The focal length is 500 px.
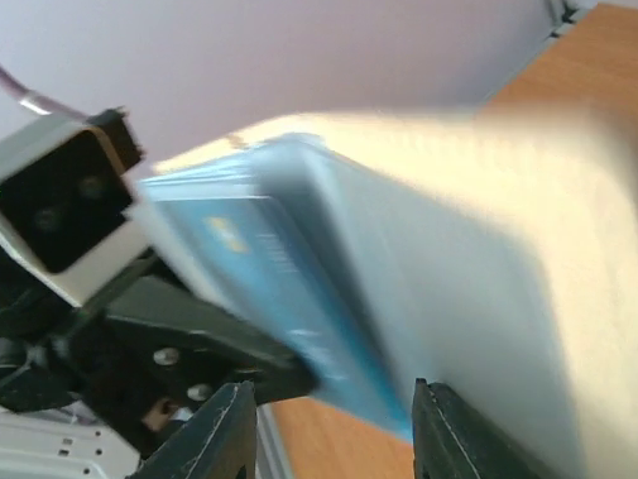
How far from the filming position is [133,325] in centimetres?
17.1

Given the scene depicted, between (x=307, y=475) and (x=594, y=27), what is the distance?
26.91 inches

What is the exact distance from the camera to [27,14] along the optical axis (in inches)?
20.80

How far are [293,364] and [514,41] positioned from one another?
0.763 metres

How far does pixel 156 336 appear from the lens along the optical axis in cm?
17.0

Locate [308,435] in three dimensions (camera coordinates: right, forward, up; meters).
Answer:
(-0.011, 0.574, -0.225)

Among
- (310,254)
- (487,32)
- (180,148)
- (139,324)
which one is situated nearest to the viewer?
(310,254)

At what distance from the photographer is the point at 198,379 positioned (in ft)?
0.608

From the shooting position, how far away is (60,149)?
16.3cm

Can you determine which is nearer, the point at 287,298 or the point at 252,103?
the point at 287,298

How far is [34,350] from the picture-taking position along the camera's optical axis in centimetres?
18.2

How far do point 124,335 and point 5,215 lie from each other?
0.055 m

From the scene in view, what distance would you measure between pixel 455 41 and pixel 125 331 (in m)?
0.688

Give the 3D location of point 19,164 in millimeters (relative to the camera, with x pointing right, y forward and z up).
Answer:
(-93, 155, 23)

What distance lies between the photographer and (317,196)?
0.328 ft

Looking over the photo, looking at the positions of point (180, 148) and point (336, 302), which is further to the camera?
point (180, 148)

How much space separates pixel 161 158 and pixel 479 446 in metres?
0.654

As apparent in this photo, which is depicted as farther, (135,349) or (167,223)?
(135,349)

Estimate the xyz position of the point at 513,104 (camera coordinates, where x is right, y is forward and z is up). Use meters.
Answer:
(0.268, 0.674, 0.186)

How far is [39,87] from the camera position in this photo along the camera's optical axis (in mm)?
569

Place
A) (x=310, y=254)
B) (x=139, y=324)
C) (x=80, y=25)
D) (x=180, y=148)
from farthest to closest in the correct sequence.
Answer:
1. (x=180, y=148)
2. (x=80, y=25)
3. (x=139, y=324)
4. (x=310, y=254)

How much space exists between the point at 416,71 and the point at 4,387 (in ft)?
2.085

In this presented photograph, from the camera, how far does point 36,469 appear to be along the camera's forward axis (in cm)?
43.7
